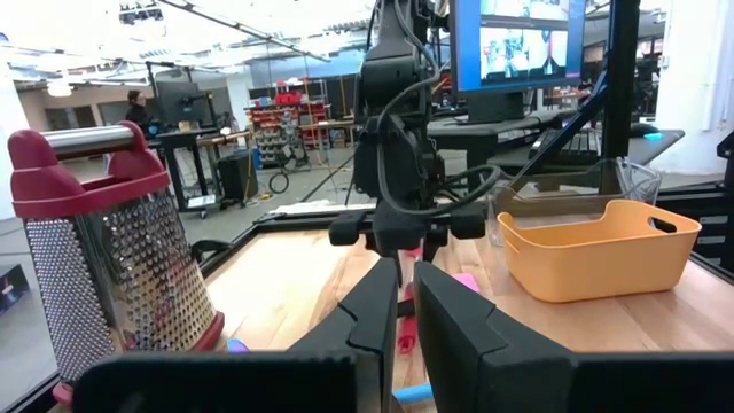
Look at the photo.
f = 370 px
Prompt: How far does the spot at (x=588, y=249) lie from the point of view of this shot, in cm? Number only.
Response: 42.7

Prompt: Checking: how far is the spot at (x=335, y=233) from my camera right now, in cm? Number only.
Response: 48.1

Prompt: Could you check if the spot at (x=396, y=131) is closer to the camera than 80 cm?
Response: yep

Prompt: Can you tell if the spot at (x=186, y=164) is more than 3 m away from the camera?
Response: yep

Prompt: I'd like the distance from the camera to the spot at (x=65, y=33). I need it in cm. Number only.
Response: 453.0

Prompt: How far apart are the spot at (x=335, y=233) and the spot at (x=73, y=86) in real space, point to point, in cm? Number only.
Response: 600.8

